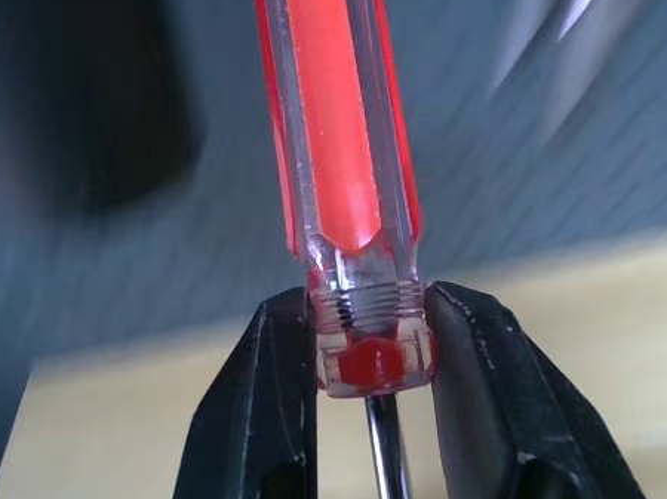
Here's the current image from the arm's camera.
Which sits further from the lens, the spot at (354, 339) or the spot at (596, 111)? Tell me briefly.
The spot at (596, 111) is further away.
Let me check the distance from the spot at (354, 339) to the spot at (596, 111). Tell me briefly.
Best guess: 0.195m.
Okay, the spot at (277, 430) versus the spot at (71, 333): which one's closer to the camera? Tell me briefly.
The spot at (277, 430) is the nearer one.
